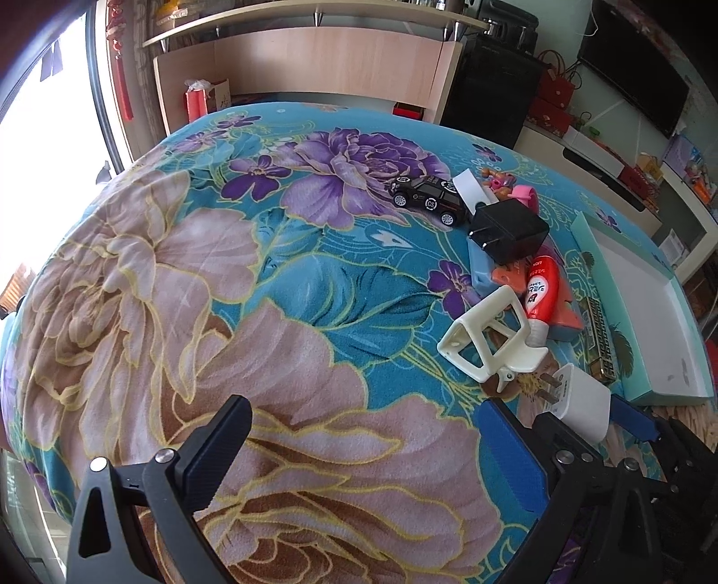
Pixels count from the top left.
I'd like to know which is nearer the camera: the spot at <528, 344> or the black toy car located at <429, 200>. the spot at <528, 344>
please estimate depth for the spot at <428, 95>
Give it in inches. Roughly 39.7 in from the viewpoint.
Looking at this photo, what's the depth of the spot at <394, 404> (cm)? The spot at <394, 404> sits about 13.3 cm away.
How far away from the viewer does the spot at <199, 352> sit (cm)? It's about 13.3 cm away.
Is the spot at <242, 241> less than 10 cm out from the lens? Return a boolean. False
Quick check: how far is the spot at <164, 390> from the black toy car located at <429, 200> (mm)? I'd say 233 mm.
